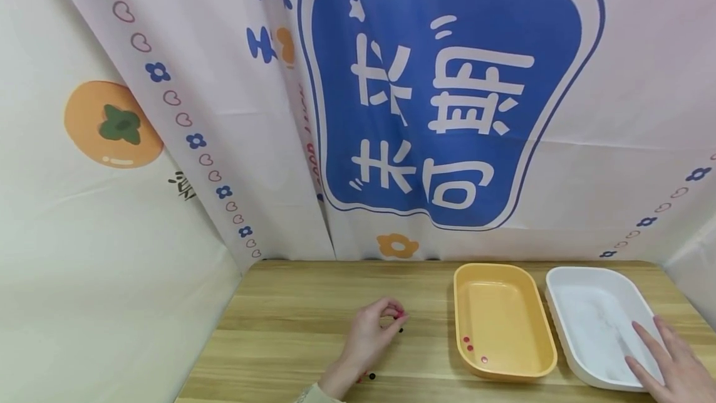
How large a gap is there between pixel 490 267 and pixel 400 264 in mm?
226

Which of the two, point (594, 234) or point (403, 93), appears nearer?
point (403, 93)

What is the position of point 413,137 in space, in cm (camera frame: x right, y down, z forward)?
(9.0, -11.5, 48.2)

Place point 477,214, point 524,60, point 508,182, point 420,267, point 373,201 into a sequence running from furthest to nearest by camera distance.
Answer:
point 420,267, point 373,201, point 477,214, point 508,182, point 524,60

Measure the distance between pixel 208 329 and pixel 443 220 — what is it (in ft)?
1.847

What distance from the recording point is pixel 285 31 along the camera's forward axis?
17.79 inches

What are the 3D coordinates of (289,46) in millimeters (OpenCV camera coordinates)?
(-102, -259, 467)

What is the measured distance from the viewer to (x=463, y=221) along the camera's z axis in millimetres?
612

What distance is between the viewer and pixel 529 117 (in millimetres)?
432

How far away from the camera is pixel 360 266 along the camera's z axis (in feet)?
2.571

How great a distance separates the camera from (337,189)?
66.5cm

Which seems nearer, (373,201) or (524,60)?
(524,60)

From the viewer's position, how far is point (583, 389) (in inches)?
18.62

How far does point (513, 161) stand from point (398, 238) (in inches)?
12.82

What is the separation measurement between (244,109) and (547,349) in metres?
0.711

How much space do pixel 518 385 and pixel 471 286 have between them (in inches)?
8.34

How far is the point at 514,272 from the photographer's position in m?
0.629

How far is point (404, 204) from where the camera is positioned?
24.87 inches

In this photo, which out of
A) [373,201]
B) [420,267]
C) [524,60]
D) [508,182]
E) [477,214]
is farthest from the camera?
[420,267]

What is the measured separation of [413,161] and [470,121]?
12.6 centimetres

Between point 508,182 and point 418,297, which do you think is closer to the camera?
point 508,182

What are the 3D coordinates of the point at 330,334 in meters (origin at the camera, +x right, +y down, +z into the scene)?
(-0.059, 0.315, 0.645)

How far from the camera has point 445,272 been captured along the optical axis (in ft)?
2.388
